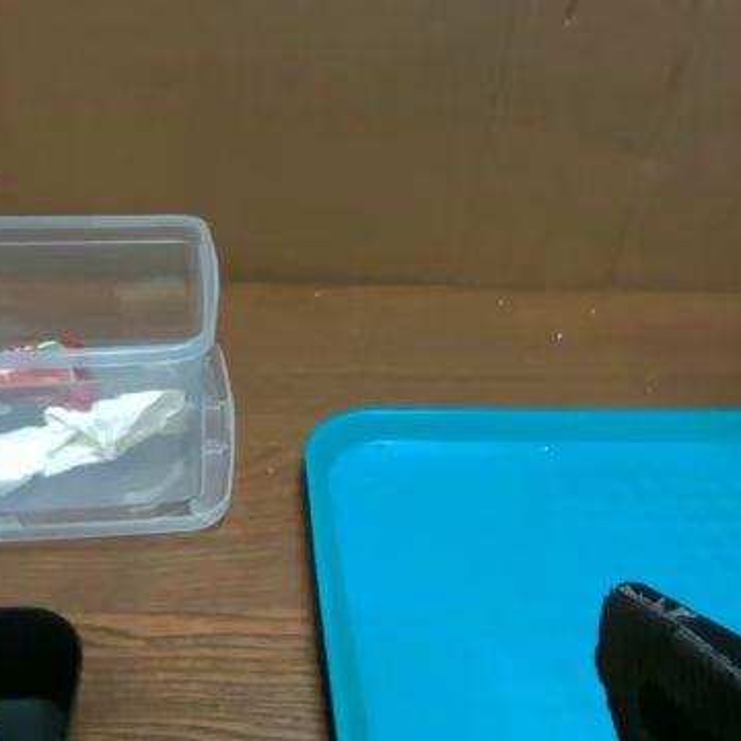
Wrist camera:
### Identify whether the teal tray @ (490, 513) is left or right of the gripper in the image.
Hmm, right.

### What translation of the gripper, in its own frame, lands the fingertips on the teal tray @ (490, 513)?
Shift 4.3 in right, 5.9 in down and 8.4 in forward.

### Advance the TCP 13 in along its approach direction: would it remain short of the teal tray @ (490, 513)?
no

